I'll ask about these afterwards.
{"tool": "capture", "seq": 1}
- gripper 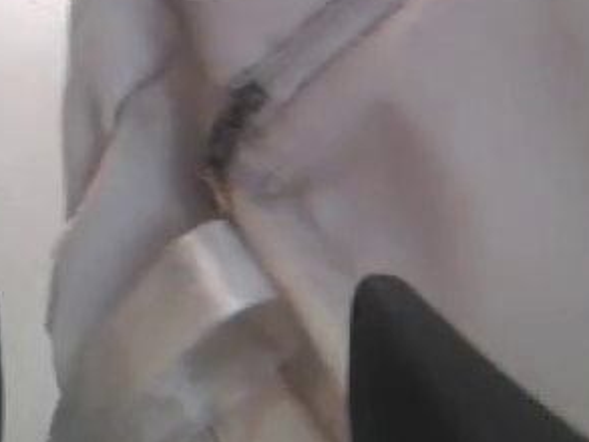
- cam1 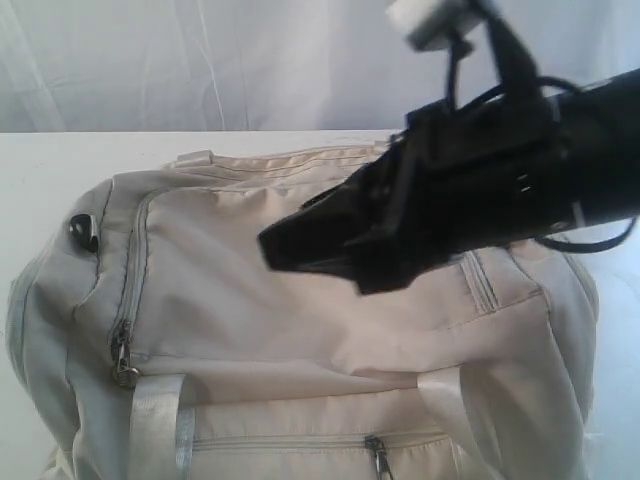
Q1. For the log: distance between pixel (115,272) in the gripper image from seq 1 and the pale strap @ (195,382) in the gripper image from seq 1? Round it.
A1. approximately 5 cm

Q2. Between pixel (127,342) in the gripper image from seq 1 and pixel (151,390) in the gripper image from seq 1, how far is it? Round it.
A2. approximately 2 cm

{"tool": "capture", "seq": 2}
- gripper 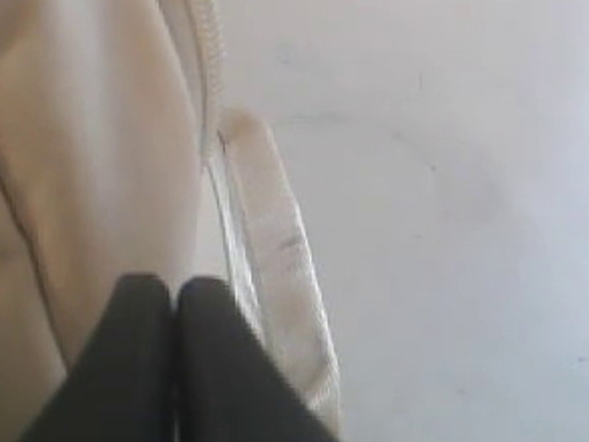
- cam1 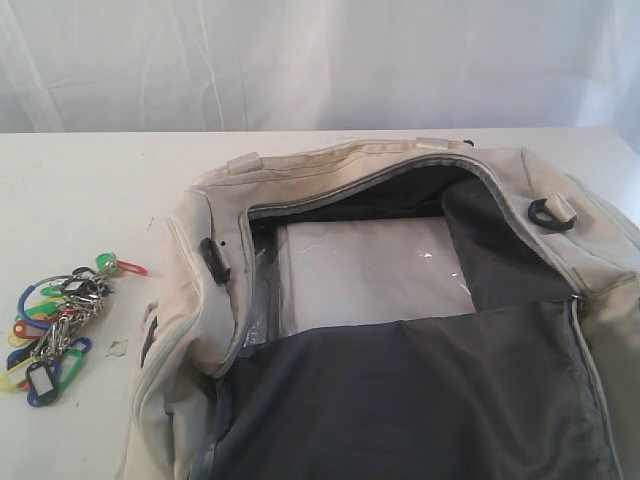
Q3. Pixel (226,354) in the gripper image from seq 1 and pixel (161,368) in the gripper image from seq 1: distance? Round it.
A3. approximately 2 cm

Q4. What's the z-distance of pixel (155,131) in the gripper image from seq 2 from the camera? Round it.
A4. approximately 17 cm

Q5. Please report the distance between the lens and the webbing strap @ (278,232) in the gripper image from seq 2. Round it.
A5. approximately 37 cm

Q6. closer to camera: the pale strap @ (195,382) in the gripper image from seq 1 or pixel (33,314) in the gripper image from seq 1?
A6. the pale strap @ (195,382) in the gripper image from seq 1

